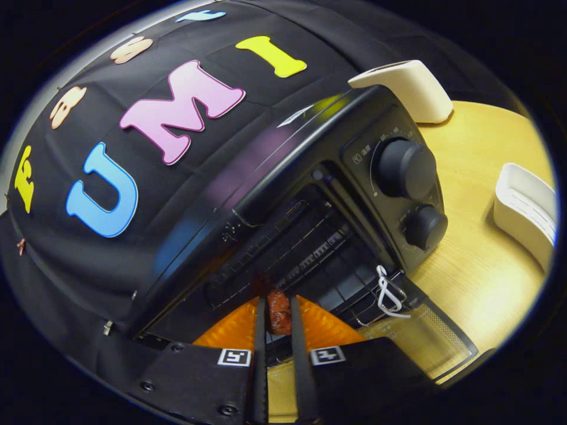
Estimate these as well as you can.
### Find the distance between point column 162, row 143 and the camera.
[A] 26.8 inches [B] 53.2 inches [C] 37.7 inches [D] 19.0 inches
D

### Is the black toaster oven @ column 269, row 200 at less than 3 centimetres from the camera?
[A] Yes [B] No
B

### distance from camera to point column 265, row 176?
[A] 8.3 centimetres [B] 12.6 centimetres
A

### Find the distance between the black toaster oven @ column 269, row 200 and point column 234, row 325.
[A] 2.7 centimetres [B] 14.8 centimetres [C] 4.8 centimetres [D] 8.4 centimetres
D

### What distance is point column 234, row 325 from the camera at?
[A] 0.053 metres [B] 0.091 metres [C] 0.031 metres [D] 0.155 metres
B

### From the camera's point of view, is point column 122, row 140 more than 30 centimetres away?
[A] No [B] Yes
B

